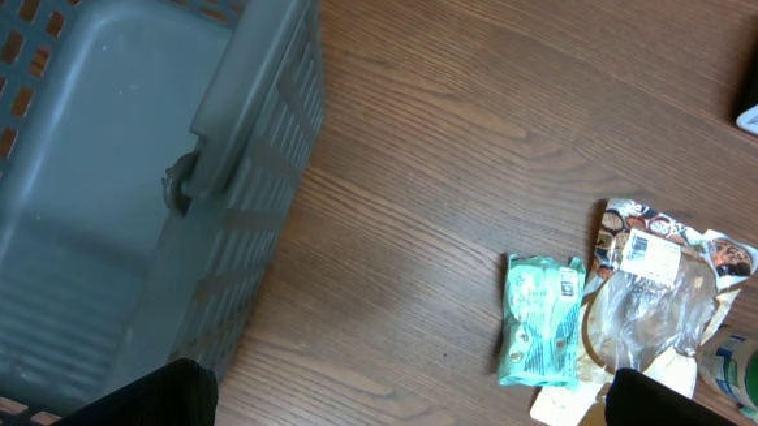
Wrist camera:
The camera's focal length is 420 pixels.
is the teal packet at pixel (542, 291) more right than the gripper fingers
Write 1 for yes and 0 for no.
1
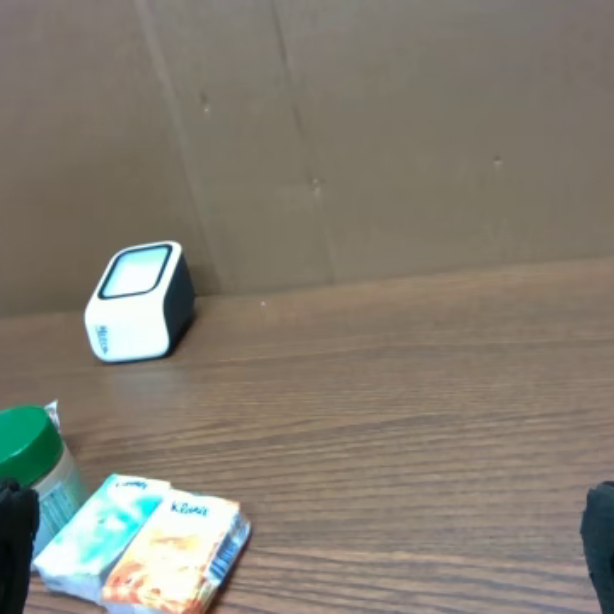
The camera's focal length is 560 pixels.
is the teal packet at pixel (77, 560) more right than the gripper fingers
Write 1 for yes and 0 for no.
0
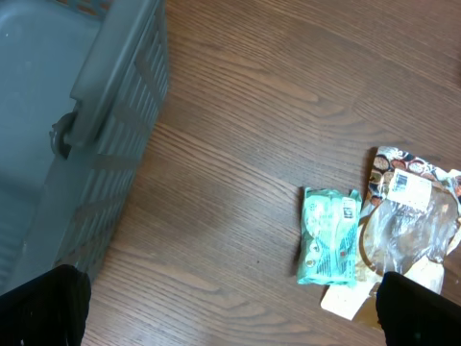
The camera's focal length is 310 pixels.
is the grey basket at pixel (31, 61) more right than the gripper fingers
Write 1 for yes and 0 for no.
0
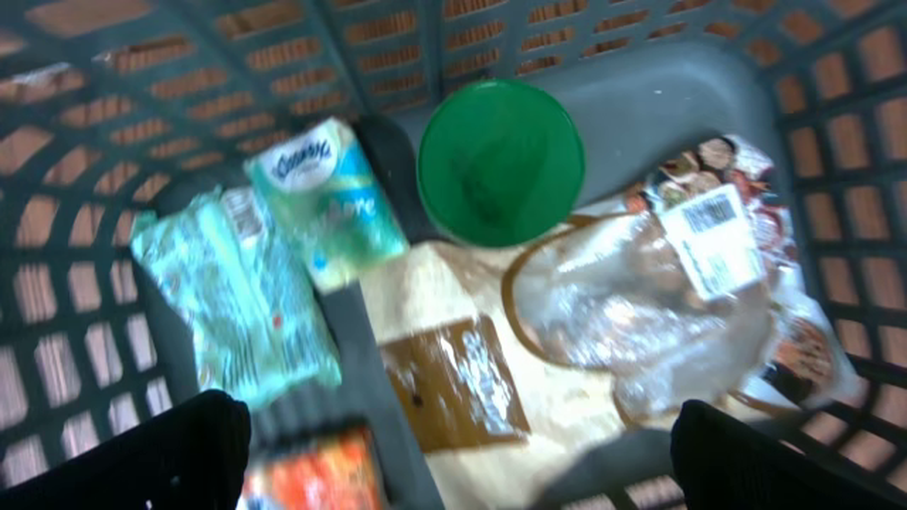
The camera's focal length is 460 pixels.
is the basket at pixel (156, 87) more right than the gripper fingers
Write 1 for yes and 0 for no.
0
